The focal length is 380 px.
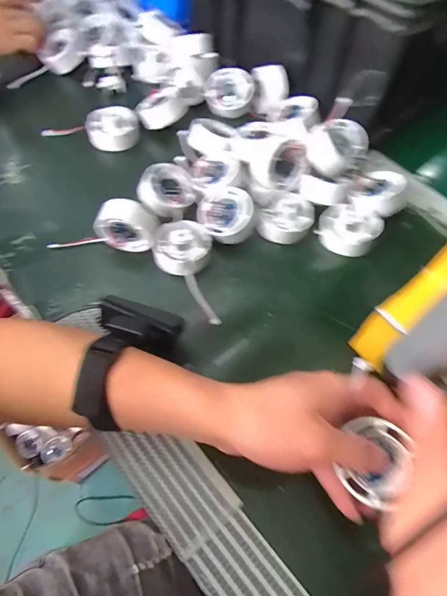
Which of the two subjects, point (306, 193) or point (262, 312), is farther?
point (306, 193)

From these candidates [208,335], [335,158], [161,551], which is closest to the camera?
[208,335]

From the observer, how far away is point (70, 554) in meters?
0.44

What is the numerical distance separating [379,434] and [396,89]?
376mm

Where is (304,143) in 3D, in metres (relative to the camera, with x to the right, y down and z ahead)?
(0.084, -0.160, 0.393)

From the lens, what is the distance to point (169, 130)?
1.650ft

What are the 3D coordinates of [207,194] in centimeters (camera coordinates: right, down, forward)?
(-1.7, -11.1, 40.8)

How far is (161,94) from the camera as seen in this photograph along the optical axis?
0.49m

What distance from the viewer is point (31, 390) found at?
0.27 meters

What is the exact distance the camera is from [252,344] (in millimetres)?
360

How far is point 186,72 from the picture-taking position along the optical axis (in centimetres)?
50.8

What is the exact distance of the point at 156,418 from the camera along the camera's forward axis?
10.19 inches

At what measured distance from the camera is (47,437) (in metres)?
0.80

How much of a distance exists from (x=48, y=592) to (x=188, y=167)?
0.48 meters

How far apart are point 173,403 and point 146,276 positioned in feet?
0.58

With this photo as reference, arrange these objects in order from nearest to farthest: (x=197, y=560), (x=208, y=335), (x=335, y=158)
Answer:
(x=197, y=560) < (x=208, y=335) < (x=335, y=158)

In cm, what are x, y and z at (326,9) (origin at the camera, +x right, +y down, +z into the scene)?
(10.6, -29.6, 38.8)

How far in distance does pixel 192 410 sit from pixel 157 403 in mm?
25

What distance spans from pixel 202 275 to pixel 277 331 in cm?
9.9

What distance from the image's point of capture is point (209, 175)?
0.42 meters

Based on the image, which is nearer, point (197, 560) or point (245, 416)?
point (245, 416)

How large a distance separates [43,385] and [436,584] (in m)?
0.25
